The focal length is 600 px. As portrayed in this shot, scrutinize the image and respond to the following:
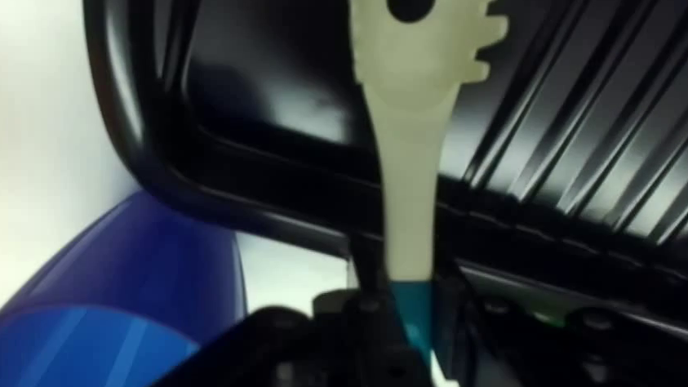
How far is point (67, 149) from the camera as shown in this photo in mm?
200

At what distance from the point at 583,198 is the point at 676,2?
0.065 m

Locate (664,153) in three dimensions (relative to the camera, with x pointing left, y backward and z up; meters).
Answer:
(-0.101, -0.202, 0.012)

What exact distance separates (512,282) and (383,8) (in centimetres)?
10.0

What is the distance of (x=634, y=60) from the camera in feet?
0.611

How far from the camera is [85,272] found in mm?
150

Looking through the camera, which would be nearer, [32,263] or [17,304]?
[17,304]

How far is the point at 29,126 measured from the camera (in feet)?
0.639

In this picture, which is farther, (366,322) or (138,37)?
(138,37)

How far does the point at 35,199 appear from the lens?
210 millimetres

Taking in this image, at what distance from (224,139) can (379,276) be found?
0.262ft

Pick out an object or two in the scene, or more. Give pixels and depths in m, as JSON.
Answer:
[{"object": "blue cup", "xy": [110, 342], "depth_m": 0.202}, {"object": "black tray", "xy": [222, 211], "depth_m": 0.179}, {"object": "spoon", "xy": [410, 137], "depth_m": 0.148}]

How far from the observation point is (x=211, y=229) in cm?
18.8

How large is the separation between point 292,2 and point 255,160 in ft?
0.165

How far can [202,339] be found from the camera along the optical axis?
0.468 ft

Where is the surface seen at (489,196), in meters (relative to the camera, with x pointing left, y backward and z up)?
(-0.049, -0.210, -0.001)

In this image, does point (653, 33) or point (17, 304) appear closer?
point (17, 304)

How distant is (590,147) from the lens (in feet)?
0.660
